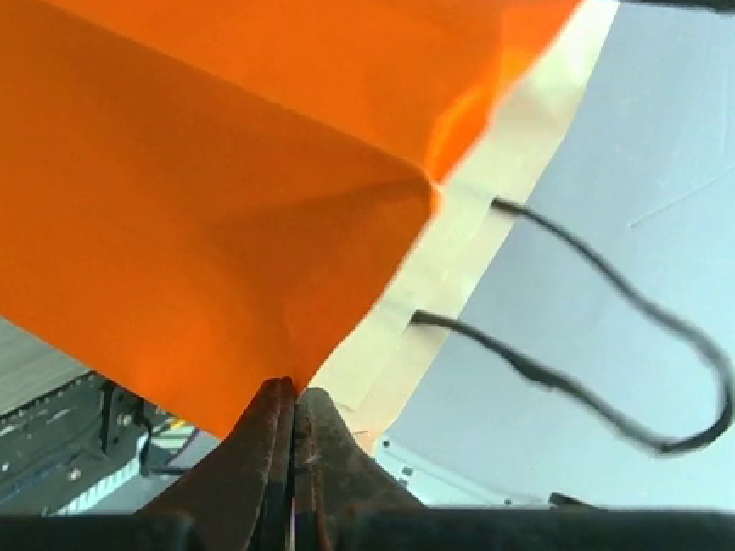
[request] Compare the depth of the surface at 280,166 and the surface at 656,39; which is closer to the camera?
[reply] Looks like the surface at 280,166.
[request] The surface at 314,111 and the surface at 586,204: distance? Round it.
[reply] My estimate is 0.70m.
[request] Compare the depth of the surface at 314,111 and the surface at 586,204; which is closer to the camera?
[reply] That would be the surface at 314,111.
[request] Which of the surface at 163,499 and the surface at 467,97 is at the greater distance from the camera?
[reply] The surface at 467,97 is the more distant one.
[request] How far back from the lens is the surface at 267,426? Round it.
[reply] Looks like 0.11m.
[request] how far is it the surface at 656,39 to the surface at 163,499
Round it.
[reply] About 0.74m, straight-line.
